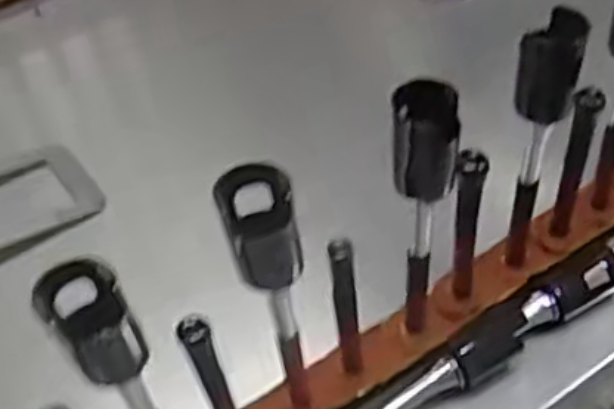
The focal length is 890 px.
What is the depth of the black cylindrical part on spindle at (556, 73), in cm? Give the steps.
Endpoints: (562, 5), (535, 125)
Physical span ≈ 8.2 cm
Span in the image = sqrt((562 - 535)^2 + (125 - 5)^2) = 123 px
Depth = focal length * physical span / span in the image = 890 * 8.2 / 123 = 59.3 cm
